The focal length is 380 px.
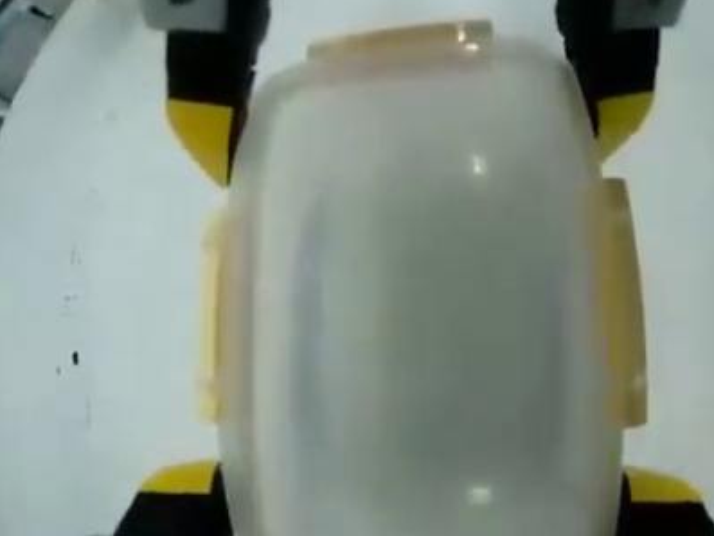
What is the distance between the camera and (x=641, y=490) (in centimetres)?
6.4

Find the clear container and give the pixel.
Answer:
(419,335)

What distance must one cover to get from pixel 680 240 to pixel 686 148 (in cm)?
5.5

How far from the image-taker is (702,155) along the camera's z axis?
0.428ft

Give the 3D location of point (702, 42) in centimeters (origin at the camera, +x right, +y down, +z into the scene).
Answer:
(21.9, -16.4, 14.0)

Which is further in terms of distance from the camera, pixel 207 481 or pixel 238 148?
pixel 238 148

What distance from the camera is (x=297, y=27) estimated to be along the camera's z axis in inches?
8.82

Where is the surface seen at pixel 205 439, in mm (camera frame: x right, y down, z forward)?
(-84, 88, 177)

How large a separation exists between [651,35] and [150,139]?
29.4cm

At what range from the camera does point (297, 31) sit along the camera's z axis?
22.3cm

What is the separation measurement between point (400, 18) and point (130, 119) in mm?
226

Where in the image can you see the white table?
[72,295]

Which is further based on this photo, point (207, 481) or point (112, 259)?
point (112, 259)

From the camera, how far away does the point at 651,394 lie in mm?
119

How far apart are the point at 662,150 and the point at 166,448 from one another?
1.035 ft

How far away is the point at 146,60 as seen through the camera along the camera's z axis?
0.283m

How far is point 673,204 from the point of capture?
0.433ft

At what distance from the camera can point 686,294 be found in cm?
12.2

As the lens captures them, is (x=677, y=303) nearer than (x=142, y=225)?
Yes
